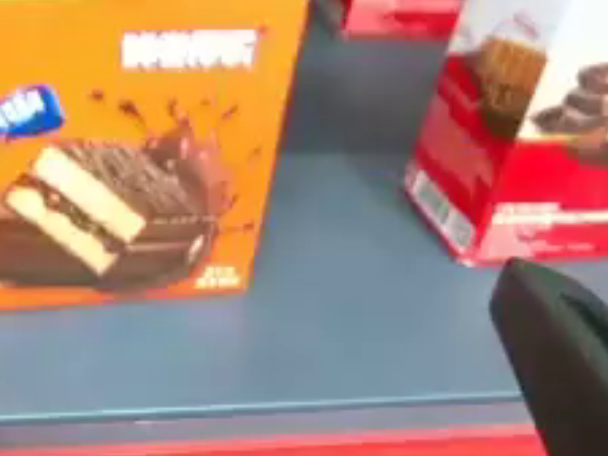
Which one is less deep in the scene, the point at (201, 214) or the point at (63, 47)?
point at (63, 47)
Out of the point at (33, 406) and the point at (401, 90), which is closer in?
point at (33, 406)
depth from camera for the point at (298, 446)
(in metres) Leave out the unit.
0.254
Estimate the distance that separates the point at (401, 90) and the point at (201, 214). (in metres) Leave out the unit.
0.200
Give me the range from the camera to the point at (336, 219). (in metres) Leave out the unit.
0.346
